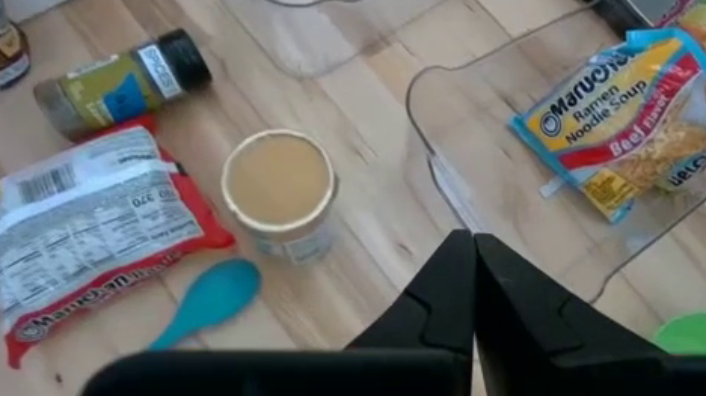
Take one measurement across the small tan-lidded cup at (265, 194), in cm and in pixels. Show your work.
True size ≈ 5.6 cm
Endpoints: (223, 191), (333, 200)
Size in pixels = √((333 − 223)² + (200 − 191)²) = 110 px
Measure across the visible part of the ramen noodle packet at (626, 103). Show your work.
True size ≈ 9.6 cm
Endpoints: (591, 57), (673, 164)
Size in pixels = √((673 − 591)² + (164 − 57)²) = 135 px
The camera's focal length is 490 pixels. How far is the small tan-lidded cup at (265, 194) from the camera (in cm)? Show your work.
Distance = focal length × true size ÷ size in pixels = 490 × 5.6 ÷ 110 = 24.9 cm
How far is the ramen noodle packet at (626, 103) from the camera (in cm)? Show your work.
Distance = focal length × true size ÷ size in pixels = 490 × 9.6 ÷ 135 = 34.8 cm
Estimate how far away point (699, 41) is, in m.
0.345
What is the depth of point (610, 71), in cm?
35.2
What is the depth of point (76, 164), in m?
0.313
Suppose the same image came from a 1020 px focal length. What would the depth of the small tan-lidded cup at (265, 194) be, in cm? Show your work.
Distance = focal length × true size ÷ size in pixels = 1020 × 5.6 ÷ 110 = 51.9 cm
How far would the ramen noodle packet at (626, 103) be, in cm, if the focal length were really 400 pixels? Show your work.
Distance = focal length × true size ÷ size in pixels = 400 × 9.6 ÷ 135 = 28.4 cm
